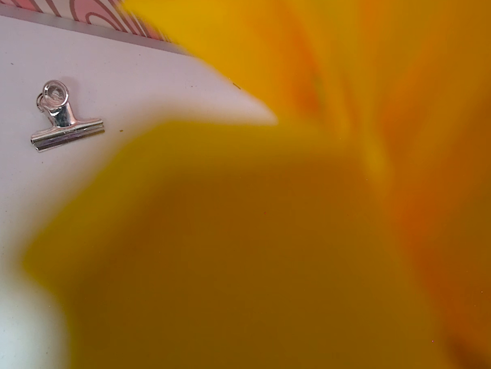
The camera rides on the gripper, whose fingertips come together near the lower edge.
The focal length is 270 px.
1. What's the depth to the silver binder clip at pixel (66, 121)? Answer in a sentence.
Its depth is about 277 mm.
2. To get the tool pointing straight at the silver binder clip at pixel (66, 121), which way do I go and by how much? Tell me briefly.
About 190 mm to the left and 32 mm up.
